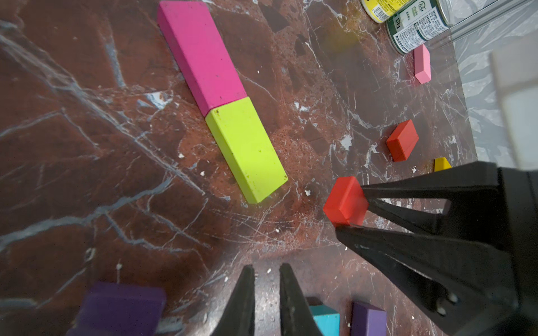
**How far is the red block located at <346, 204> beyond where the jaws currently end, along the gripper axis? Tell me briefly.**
The red block located at <346, 204>: 0.042m.

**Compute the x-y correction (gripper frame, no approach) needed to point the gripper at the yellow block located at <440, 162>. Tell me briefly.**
The gripper should go 0.293m right and 0.049m down.

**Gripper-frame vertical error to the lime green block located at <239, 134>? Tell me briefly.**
Move 0.052m up.

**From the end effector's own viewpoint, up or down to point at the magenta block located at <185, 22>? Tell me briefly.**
Up, toward the magenta block located at <185, 22>.

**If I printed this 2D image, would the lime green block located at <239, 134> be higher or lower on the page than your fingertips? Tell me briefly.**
In the 2D image, the lime green block located at <239, 134> appears higher than the fingertips.

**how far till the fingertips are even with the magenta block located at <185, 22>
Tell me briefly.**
Estimated 0.070m.

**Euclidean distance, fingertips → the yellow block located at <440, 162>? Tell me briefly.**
0.372m, roughly.

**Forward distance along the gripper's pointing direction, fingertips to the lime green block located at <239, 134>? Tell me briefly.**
0.050m forward.

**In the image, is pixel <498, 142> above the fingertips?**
Yes.

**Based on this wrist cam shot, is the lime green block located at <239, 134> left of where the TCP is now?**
Yes

